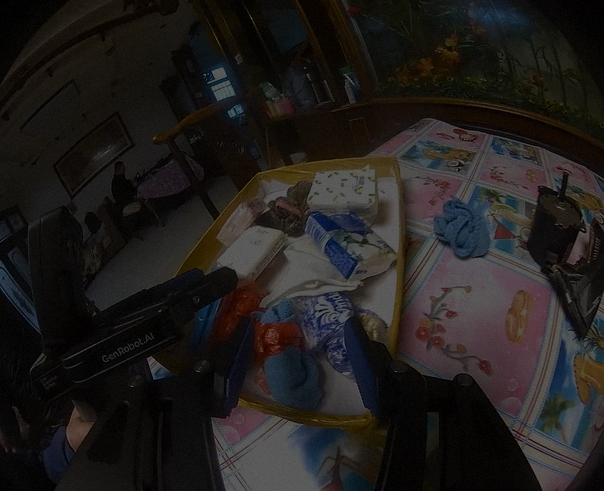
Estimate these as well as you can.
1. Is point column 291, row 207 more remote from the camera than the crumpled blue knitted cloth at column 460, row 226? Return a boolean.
True
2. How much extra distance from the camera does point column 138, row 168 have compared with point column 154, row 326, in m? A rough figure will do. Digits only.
3.3
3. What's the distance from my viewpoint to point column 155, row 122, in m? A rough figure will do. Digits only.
3.3
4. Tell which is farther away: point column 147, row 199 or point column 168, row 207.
point column 168, row 207
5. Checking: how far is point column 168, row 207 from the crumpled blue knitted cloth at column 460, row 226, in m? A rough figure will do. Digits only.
3.9
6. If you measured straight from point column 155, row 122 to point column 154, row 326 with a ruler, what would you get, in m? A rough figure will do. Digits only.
5.1
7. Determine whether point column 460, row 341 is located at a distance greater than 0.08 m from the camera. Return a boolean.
True
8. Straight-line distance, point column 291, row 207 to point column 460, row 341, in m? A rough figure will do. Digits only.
0.2
